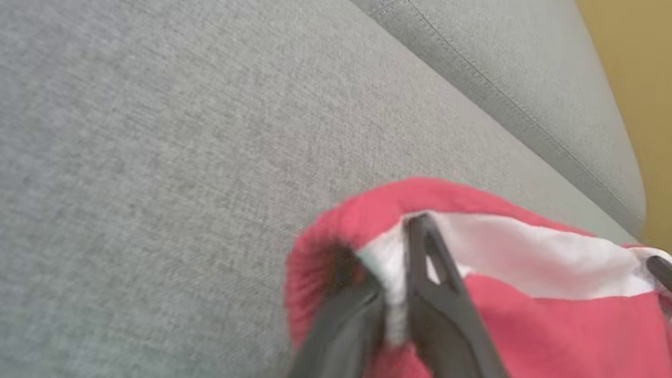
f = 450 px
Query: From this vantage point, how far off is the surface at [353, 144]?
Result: 0.180 m
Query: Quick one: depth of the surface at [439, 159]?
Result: 0.218 m
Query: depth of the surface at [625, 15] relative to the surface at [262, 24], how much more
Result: 0.749 m
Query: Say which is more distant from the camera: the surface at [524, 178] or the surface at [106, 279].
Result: the surface at [524, 178]
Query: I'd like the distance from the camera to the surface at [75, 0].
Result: 0.137 m
